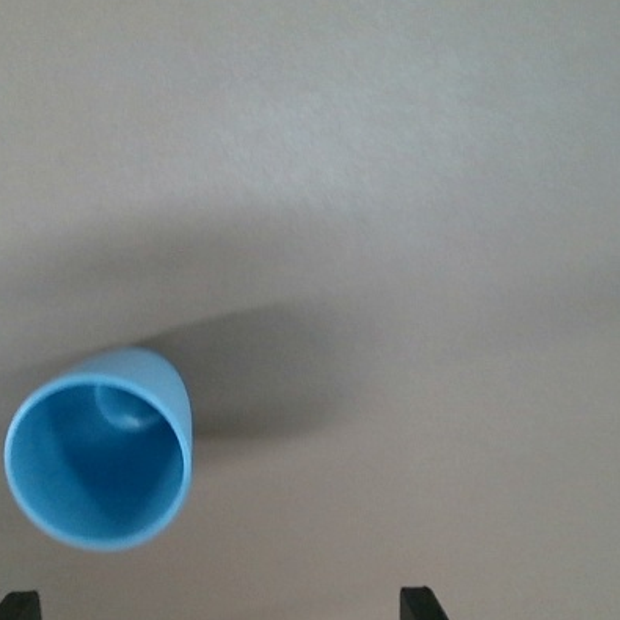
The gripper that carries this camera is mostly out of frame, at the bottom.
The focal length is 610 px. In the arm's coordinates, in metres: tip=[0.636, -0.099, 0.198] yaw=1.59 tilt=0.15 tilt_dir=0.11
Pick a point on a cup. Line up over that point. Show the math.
Cup: pixel (99, 451)
Spot straight below the gripper: (236, 385)
Offset right in the image ≈ -0.077 m
Offset up in the image ≈ -0.029 m
Image right, in the arm's axes = (cos(yaw), sin(yaw)) = (cos(1.59), sin(1.59)) = (-0.019, 1.000)
Image up, in the arm's axes = (-sin(yaw), cos(yaw)) = (-1.000, -0.019)
Move = offset right · image right + offset up · image up = -0.077 · (-0.019, 1.000) + (-0.029) · (-1.000, -0.019) = (0.030, -0.076) m
Target = tip + move = (0.636, -0.099) + (0.030, -0.076) = (0.666, -0.175) m
Distance to move = √(0.030² + (-0.076)²) = 0.082 m
Already lined up (within 0.02 m)? 0.082 ≥ 0.02, so no
